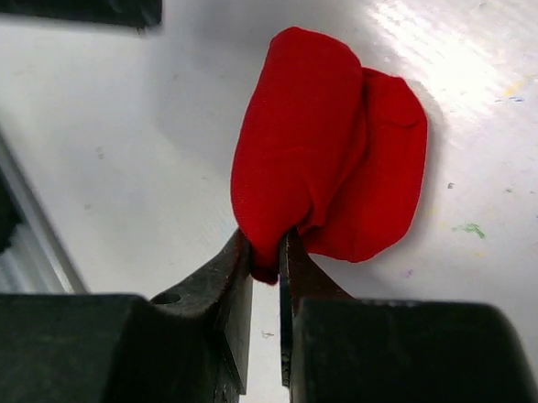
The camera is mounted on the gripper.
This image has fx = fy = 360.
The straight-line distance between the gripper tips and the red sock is 4.9 cm.
